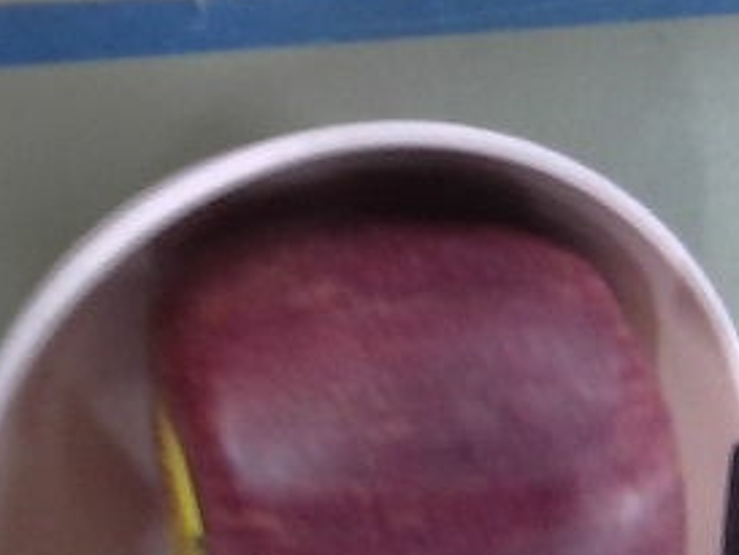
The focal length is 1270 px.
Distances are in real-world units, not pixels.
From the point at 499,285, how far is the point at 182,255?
0.05 metres

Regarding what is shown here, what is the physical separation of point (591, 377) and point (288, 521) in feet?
0.14

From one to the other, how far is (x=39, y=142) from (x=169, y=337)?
0.05 meters

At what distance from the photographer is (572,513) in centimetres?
16.1

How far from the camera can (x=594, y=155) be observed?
0.23 meters

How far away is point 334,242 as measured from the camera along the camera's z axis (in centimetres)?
17.3

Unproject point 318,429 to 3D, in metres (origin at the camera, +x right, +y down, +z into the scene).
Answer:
(-0.006, 0.018, 0.155)

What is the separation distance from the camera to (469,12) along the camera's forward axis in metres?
0.22

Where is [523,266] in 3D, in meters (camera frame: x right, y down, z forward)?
(0.020, -0.002, 0.170)

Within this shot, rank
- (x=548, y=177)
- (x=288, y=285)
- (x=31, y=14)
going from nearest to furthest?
1. (x=288, y=285)
2. (x=31, y=14)
3. (x=548, y=177)

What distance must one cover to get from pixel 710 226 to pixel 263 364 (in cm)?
11.9

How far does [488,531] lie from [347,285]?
0.04m

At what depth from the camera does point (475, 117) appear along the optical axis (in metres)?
0.22

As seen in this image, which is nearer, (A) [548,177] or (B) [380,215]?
(B) [380,215]

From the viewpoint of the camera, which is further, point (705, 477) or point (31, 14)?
point (705, 477)

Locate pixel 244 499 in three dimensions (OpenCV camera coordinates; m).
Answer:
(-0.015, 0.027, 0.154)

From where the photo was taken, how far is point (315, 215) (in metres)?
0.18

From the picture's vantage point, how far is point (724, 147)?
0.797 feet

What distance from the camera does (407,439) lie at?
0.512 feet

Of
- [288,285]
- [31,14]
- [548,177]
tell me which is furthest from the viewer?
[548,177]

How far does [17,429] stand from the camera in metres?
0.20

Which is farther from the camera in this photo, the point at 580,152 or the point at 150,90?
the point at 580,152

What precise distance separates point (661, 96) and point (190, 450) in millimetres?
121
